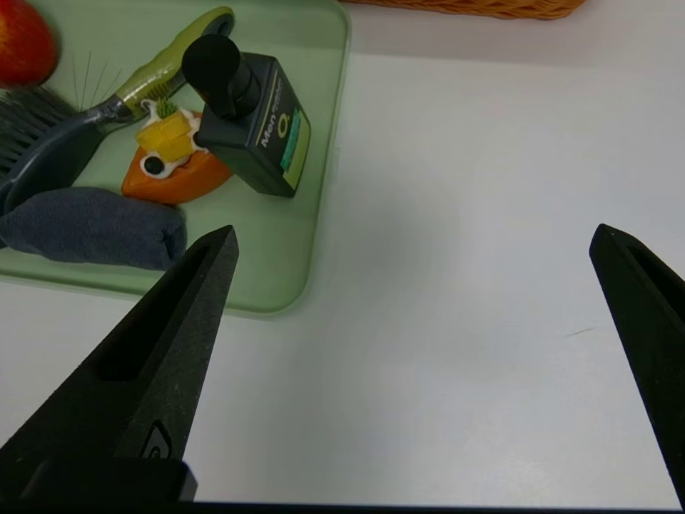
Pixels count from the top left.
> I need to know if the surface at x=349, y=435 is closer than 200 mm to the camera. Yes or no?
no
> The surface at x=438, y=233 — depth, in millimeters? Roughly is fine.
347 mm
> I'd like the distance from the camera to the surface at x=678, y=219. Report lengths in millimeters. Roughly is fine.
320 mm
